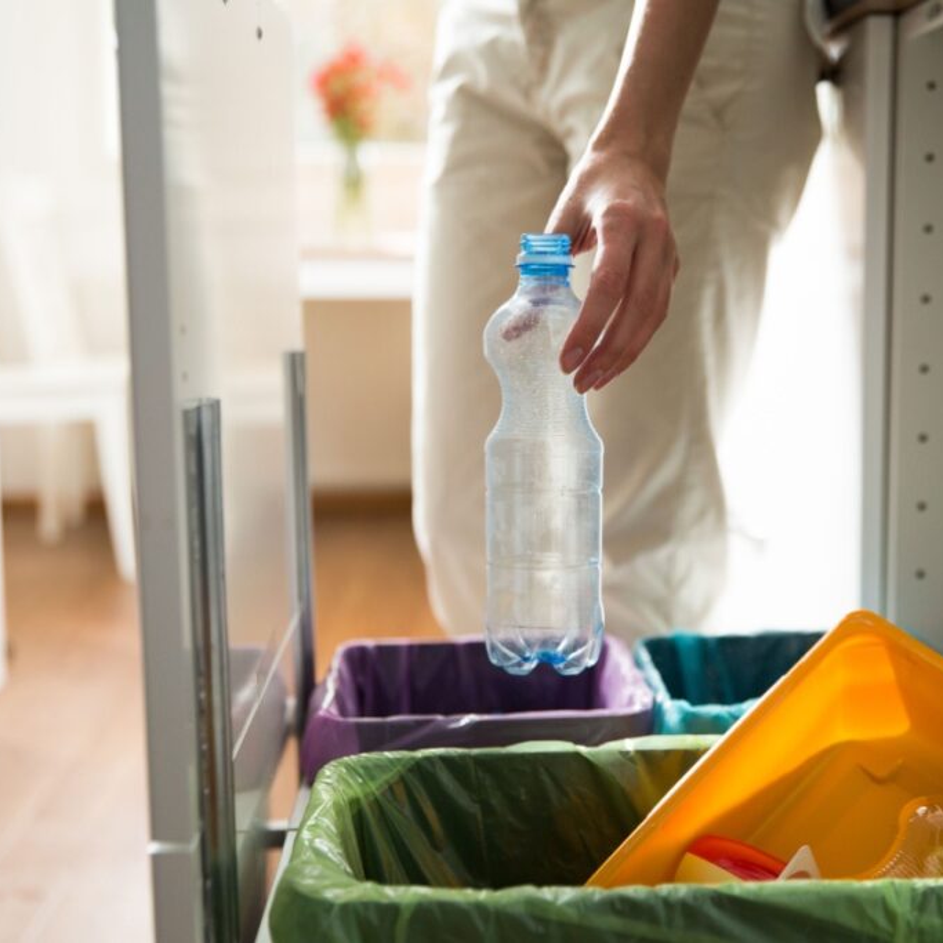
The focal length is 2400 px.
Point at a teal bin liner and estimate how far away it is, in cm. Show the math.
Pixel: (715, 674)
Endpoints: (655, 693), (823, 634)
Apparent size = sqrt((823 - 655)^2 + (693 - 634)^2) = 178 px
True size: about 10.6 cm
Distance from the camera = focal length * true size / apparent size = 2400 * 10.6 / 178 = 142.9 cm
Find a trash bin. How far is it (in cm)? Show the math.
Pixel: (464, 702)
Endpoints: (312, 704), (650, 696)
Apparent size = sqrt((650 - 312)^2 + (704 - 696)^2) = 338 px
True size: about 19.4 cm
Distance from the camera = focal length * true size / apparent size = 2400 * 19.4 / 338 = 137.8 cm
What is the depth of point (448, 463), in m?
1.44
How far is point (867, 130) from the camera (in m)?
1.35
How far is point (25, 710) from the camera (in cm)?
211.2
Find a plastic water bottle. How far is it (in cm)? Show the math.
Pixel: (543, 481)
Endpoints: (533, 235), (547, 663)
Apparent size = sqrt((547 - 533)^2 + (663 - 235)^2) = 428 px
True size: about 22.4 cm
Distance from the camera = focal length * true size / apparent size = 2400 * 22.4 / 428 = 125.6 cm
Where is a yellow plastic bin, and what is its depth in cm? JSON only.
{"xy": [860, 761], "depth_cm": 118.0}
